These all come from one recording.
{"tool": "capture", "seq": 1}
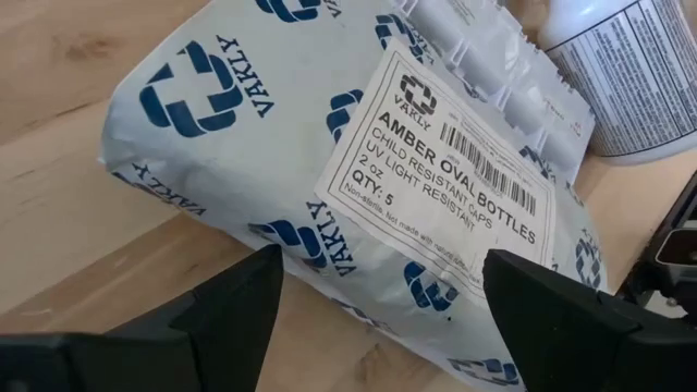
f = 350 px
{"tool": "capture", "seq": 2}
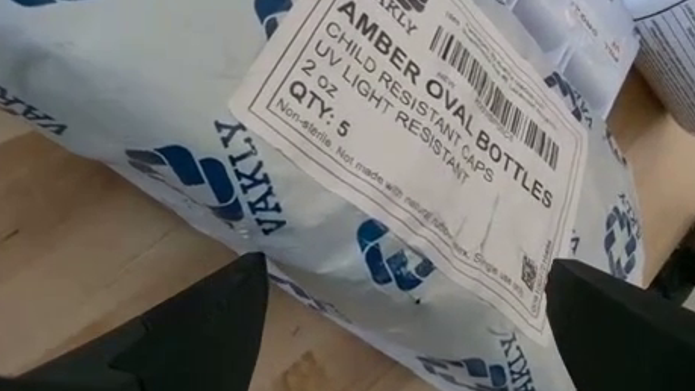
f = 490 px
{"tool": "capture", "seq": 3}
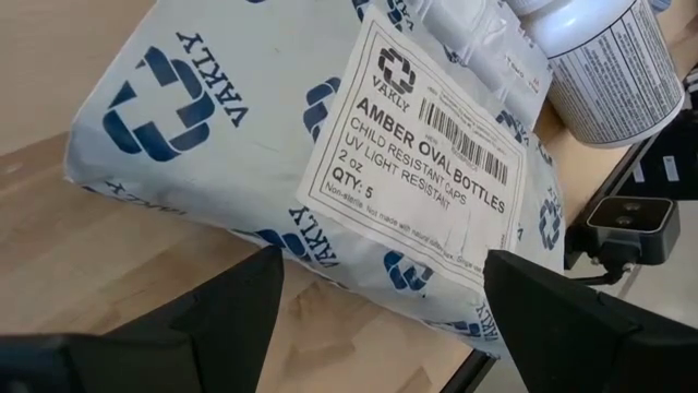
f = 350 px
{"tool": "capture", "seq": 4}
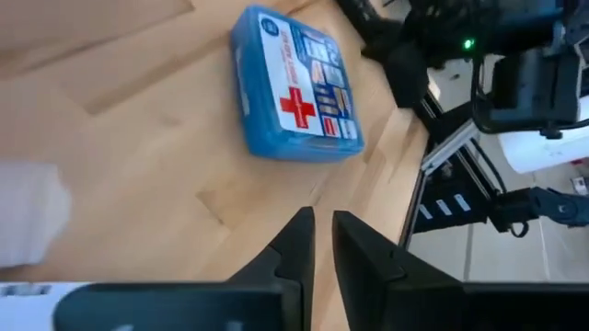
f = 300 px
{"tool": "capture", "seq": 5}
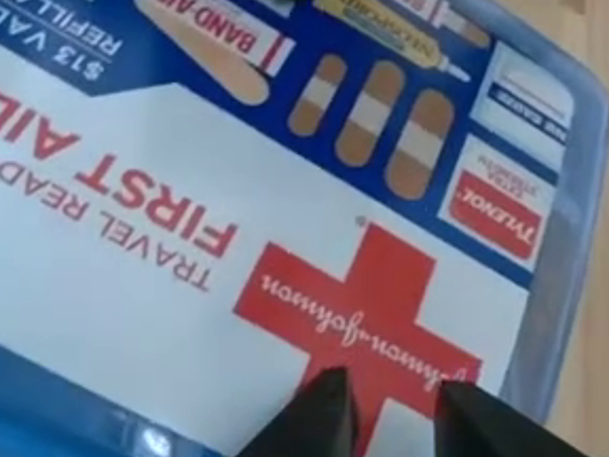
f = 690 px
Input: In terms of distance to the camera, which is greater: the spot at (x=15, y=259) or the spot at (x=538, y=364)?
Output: the spot at (x=538, y=364)
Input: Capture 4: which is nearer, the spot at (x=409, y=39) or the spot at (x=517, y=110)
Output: the spot at (x=517, y=110)
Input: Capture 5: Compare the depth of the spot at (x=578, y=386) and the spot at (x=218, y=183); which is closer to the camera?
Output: the spot at (x=218, y=183)
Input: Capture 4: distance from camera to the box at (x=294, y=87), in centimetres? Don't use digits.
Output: twenty-nine centimetres
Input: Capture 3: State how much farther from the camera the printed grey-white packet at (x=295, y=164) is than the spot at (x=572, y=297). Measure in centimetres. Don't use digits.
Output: three centimetres
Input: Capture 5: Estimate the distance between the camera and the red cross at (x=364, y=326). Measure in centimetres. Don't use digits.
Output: twelve centimetres
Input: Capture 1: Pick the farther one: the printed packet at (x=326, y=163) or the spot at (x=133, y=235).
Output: the spot at (x=133, y=235)
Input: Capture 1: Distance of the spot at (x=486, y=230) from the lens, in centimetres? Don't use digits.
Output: thirteen centimetres
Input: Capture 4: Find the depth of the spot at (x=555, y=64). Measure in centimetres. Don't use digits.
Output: twenty-six centimetres
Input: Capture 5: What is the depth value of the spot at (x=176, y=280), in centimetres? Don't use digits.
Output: eleven centimetres
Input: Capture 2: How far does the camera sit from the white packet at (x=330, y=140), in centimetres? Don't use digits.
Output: ten centimetres
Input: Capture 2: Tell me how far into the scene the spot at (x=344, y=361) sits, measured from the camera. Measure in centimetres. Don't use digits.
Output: sixteen centimetres
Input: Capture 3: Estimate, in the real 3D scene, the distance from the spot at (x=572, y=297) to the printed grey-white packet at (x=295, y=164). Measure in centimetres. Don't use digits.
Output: seven centimetres
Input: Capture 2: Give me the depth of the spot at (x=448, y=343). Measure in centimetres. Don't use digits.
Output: twelve centimetres
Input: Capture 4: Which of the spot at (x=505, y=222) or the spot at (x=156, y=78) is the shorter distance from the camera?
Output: the spot at (x=156, y=78)
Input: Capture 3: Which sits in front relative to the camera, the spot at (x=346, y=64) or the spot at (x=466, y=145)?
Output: the spot at (x=346, y=64)
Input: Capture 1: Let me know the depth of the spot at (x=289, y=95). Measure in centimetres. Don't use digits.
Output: ten centimetres
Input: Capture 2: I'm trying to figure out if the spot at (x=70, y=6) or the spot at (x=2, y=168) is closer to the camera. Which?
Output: the spot at (x=70, y=6)
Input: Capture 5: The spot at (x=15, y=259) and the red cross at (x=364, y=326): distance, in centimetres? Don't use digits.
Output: six centimetres
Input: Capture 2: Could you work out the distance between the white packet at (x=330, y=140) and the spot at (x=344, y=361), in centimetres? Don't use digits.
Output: nine centimetres
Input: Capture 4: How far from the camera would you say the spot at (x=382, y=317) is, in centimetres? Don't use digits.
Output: six centimetres
